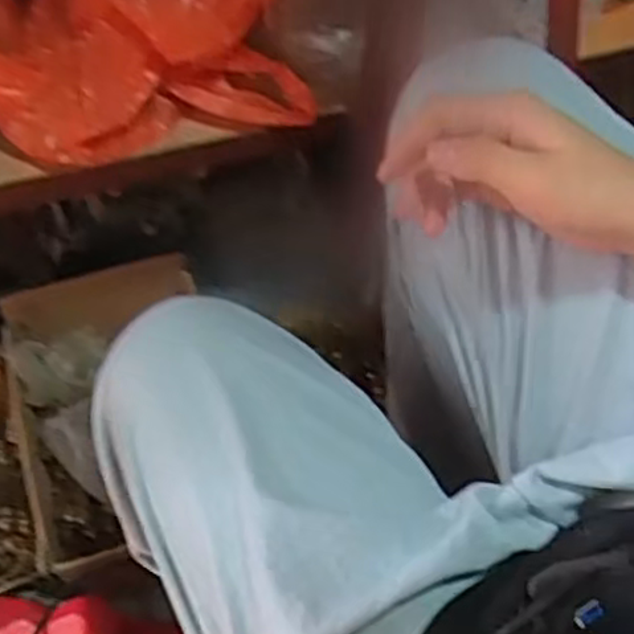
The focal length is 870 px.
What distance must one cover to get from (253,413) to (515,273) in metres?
0.156

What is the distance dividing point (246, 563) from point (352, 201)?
1.597ft

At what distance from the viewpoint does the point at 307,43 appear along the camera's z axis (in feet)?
2.207

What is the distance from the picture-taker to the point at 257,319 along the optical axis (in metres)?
0.530

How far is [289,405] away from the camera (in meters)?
0.470

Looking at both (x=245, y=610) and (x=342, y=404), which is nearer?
(x=245, y=610)

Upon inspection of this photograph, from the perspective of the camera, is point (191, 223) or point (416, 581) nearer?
point (416, 581)

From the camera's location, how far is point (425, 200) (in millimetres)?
445

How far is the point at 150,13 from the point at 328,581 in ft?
1.405

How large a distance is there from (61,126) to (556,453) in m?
0.428

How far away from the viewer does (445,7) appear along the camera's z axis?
2.249 feet

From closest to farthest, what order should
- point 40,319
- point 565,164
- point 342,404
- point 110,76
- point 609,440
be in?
point 565,164, point 609,440, point 342,404, point 110,76, point 40,319

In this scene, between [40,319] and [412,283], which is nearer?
[412,283]

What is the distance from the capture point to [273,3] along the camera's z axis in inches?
26.55

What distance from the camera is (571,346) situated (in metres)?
0.454

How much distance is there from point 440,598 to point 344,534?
2.19 inches

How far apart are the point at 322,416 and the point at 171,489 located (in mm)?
91

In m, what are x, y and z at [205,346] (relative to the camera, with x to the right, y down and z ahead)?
(-0.060, 0.016, 0.472)

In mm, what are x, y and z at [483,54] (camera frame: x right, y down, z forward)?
(92, -142, 493)

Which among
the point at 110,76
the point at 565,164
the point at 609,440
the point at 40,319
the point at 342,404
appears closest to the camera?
the point at 565,164

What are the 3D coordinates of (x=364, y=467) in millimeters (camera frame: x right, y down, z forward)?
(26, 81, 460)

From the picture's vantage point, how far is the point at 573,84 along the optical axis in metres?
0.493

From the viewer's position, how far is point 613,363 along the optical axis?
0.447 m
